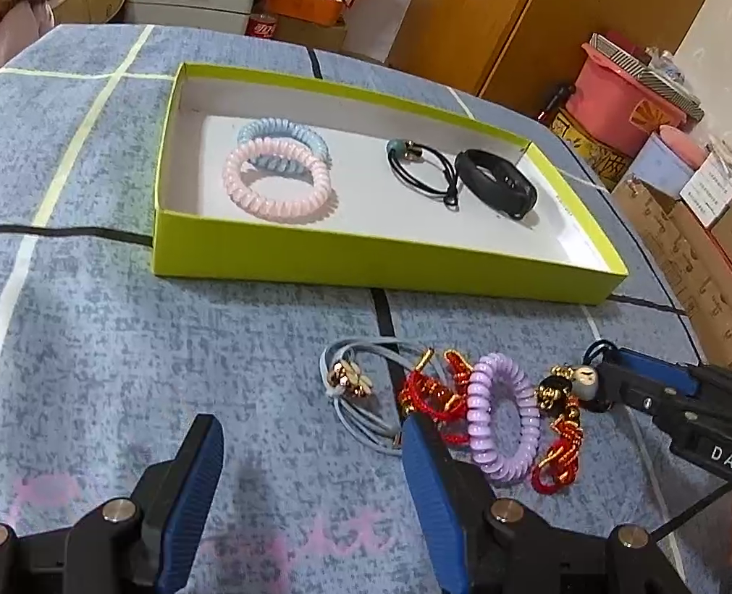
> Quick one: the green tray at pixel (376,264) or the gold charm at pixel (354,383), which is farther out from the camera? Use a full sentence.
Of the gold charm at pixel (354,383) and the green tray at pixel (376,264), the more remote from the camera is the green tray.
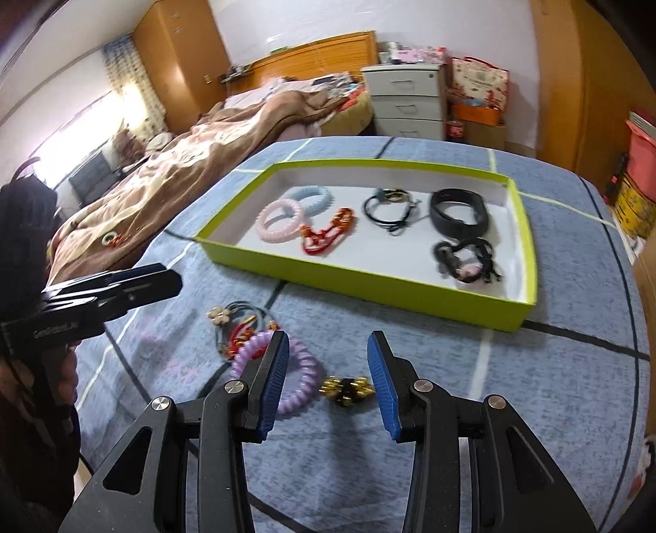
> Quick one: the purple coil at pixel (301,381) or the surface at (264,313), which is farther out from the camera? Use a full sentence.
Of the surface at (264,313) and the purple coil at pixel (301,381), the more remote from the camera is the surface at (264,313).
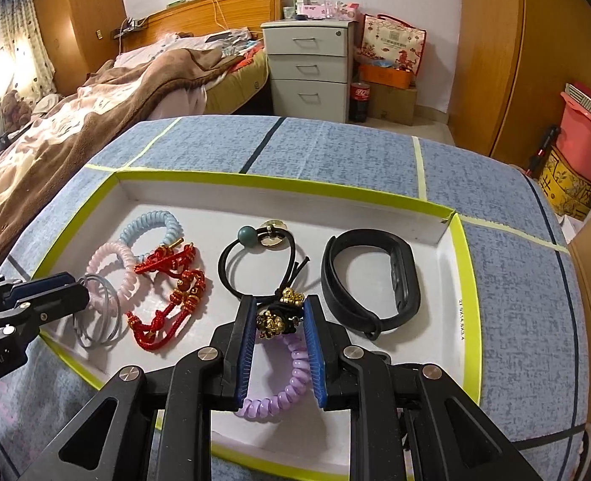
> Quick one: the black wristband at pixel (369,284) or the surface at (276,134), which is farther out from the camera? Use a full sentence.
Of the surface at (276,134) and the black wristband at pixel (369,284), the more remote from the camera is the surface at (276,134).
